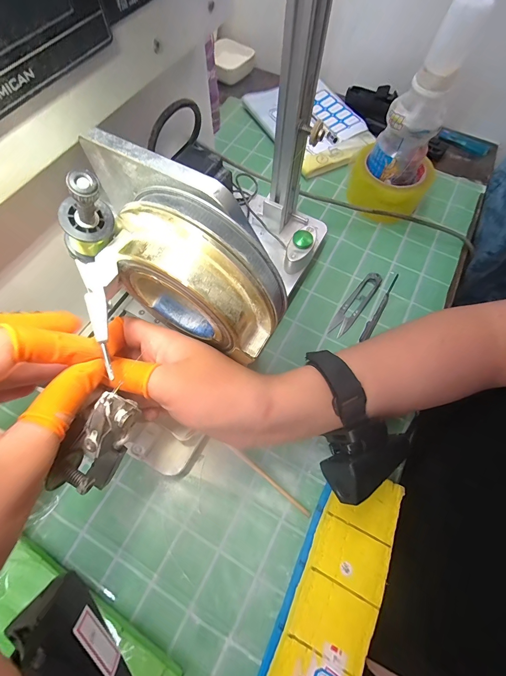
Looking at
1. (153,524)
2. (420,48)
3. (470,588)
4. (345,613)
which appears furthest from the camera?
(420,48)

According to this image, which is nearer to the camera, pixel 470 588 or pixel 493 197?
pixel 470 588

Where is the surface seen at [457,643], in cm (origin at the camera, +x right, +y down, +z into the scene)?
(22.4, 33.4, 32.7)

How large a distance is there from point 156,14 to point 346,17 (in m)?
0.70

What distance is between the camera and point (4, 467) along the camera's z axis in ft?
0.41

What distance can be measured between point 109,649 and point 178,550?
0.338 feet

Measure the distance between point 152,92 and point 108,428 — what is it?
0.940ft

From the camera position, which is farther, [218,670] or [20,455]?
[218,670]

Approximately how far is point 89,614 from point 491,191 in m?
0.68

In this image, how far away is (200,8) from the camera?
0.23m

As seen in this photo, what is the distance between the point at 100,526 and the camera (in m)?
0.27

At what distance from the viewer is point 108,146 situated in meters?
0.17

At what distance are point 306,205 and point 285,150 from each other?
0.490 feet

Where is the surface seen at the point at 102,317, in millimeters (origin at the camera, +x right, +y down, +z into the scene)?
(-86, -12, 170)

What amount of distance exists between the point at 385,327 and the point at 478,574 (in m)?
0.28

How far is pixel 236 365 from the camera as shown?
0.674ft

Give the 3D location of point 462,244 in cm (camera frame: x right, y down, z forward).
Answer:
(27.6, -12.3, 39.5)

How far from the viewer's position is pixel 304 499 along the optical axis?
0.927ft

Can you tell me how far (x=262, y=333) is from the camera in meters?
0.20

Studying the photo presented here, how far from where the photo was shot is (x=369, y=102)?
49.3 centimetres

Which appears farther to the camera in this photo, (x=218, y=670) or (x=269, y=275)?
(x=218, y=670)

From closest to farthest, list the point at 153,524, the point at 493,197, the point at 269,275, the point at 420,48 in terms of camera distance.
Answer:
the point at 269,275
the point at 153,524
the point at 493,197
the point at 420,48

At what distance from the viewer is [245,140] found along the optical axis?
484 mm
